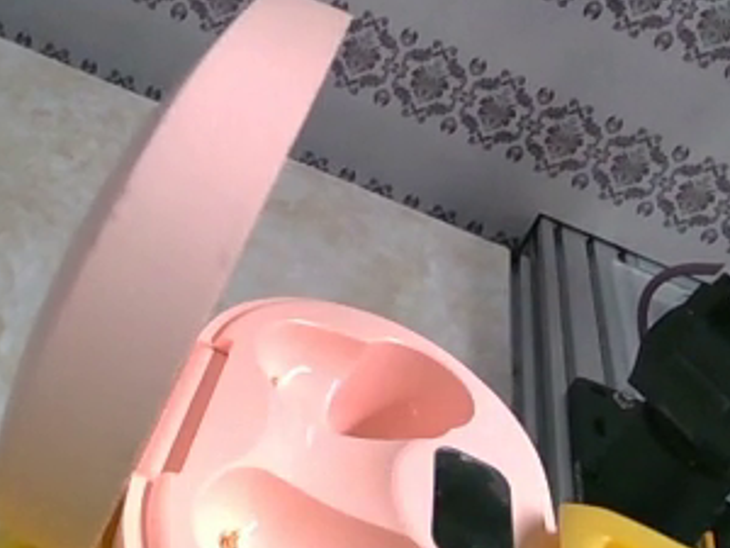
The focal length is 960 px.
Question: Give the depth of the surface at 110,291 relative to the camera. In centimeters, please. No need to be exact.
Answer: 7

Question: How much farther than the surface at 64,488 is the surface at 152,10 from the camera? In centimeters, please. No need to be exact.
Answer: 69

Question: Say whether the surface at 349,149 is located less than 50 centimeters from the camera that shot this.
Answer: no

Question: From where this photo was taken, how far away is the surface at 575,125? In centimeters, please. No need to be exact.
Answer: 77

